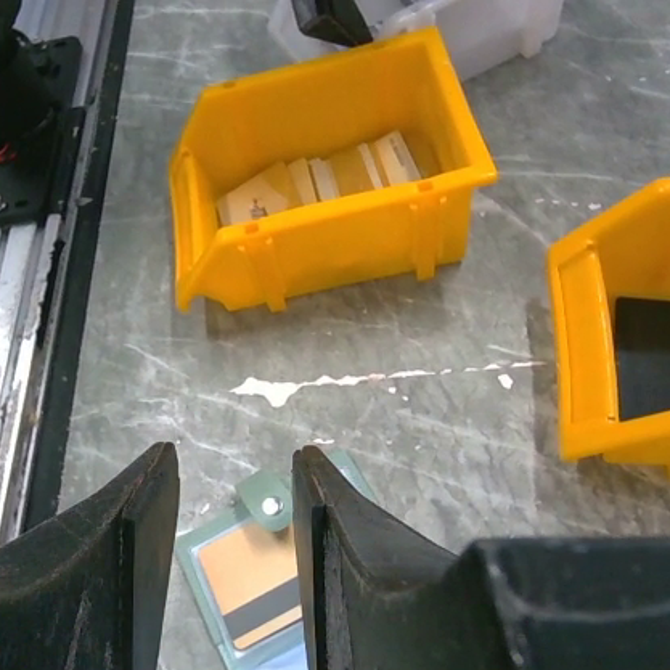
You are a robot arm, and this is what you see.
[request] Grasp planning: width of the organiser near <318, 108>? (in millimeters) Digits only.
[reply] 182
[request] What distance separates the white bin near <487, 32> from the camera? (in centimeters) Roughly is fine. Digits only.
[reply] 41
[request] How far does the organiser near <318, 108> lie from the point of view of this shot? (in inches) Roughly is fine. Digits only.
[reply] 15
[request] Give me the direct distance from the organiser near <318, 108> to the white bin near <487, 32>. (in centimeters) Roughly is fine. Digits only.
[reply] 13
